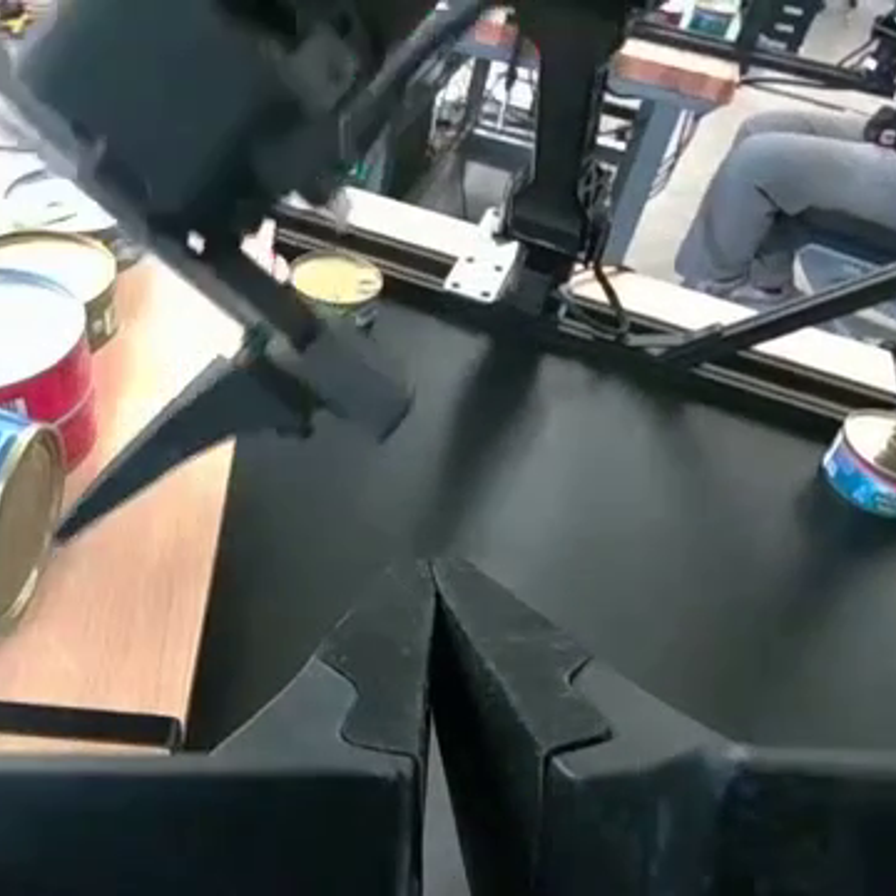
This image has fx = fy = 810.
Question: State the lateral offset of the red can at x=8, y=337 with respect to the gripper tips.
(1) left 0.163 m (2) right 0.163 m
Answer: 1

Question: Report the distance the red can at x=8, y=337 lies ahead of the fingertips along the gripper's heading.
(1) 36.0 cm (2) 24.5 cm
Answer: 2

